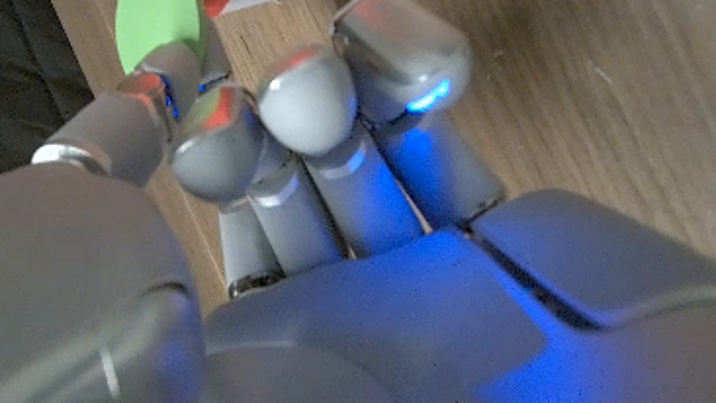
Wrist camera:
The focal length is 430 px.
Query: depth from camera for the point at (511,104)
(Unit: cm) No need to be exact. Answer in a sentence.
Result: Looking through the camera, the point at (511,104) is about 20 cm away.
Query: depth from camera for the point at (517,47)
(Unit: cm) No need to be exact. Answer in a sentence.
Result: Looking through the camera, the point at (517,47) is about 19 cm away.
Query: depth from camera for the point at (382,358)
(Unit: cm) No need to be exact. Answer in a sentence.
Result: Looking through the camera, the point at (382,358) is about 7 cm away.
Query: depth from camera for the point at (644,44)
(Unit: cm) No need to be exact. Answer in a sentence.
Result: Looking through the camera, the point at (644,44) is about 16 cm away.
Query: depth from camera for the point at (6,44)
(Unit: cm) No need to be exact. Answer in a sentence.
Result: Looking through the camera, the point at (6,44) is about 53 cm away.
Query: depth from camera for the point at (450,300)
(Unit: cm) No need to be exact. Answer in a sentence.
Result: Looking through the camera, the point at (450,300) is about 7 cm away.
